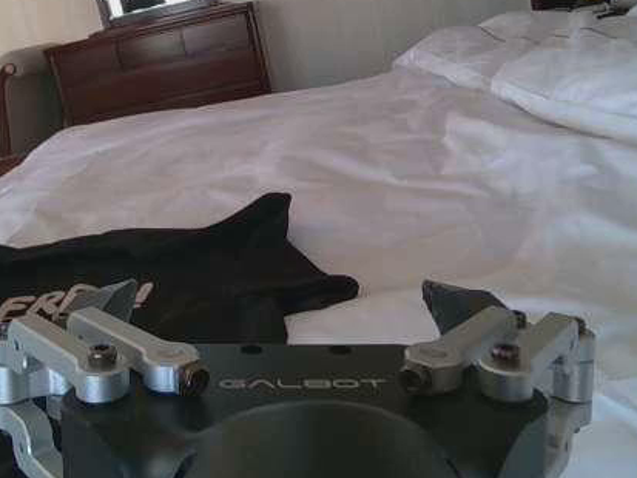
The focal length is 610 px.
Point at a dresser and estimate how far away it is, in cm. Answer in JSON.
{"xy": [195, 57], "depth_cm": 323.3}
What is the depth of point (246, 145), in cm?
116.0
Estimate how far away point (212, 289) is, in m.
0.60
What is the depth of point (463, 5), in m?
3.55
